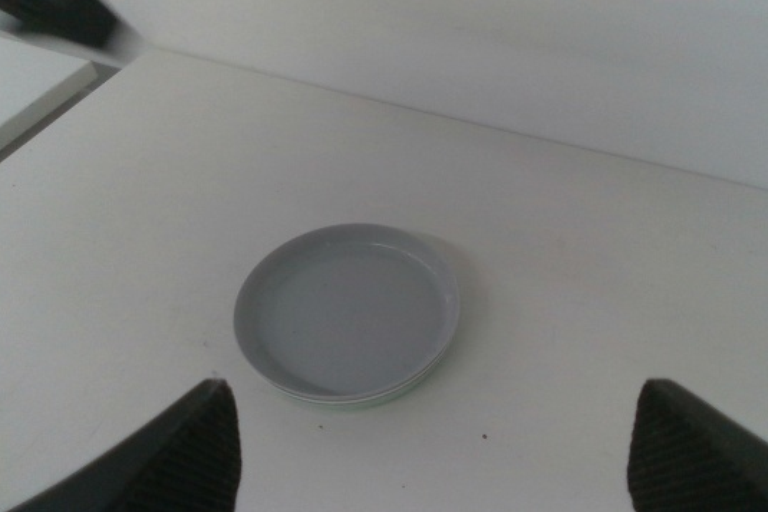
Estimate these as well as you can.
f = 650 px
Q: Sideways move to line up with the mint tint, please. Roughly is fine. Tell me briefly.
A: It comes to 3 cm left.
Q: How far forward is the mint tint, measured from the fingertips along where the gripper points? Roughly is fine. Tell me briefly.
A: I'd say 33 cm.
